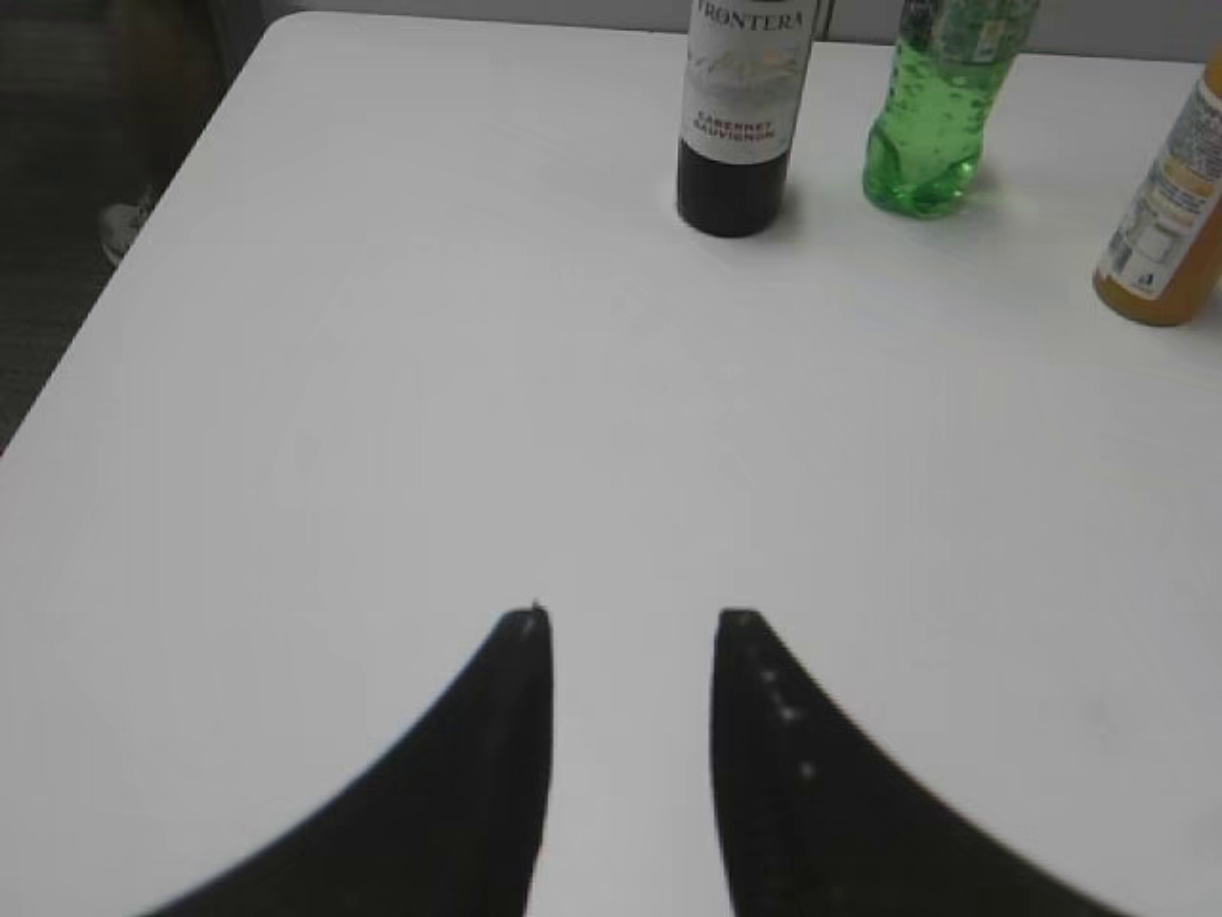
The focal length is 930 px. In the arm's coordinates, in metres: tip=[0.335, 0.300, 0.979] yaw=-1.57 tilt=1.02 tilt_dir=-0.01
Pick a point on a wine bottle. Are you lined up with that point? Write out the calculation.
Wine bottle: at (749, 46)
Spot straight below the gripper: below the picture
Gap right in the picture ≈ 0.060 m
Gap up in the picture ≈ 0.367 m
Picture right, in the arm's axes = (cos(yaw), sin(yaw)) = (cos(-1.57), sin(-1.57)) = (0.001, -1.000)
Picture up, in the arm's axes = (-sin(yaw), cos(yaw)) = (1.000, 0.001)
Move = gap right * picture right + gap up * picture up = 0.060 * (0.001, -1.000) + 0.367 * (1.000, 0.001) = (0.367, -0.060) m
Target = tip + move = (0.335, 0.300) + (0.367, -0.060) = (0.702, 0.240) m
Length of the move = sqrt(0.367^2 + (-0.060)^2) = 0.372 m
Lined up (within 0.02 m)? 0.372 >= 0.02, so no
